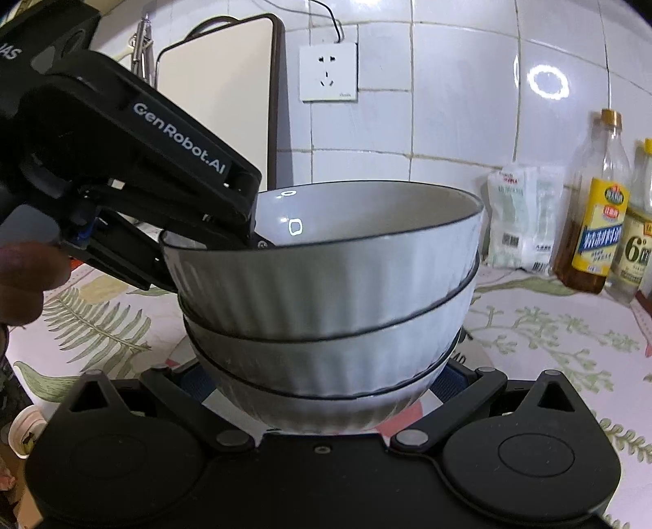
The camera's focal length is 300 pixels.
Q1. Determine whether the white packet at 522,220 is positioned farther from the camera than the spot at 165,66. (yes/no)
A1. no

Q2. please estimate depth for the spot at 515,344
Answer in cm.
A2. Maybe 23.8 cm.

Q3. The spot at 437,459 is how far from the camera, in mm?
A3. Somewhere near 51 mm.

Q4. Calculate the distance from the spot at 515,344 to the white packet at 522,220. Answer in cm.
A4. That's roughly 18.2 cm.

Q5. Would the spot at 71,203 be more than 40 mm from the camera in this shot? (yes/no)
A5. yes

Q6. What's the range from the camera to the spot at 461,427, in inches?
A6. I'd say 2.4 in.

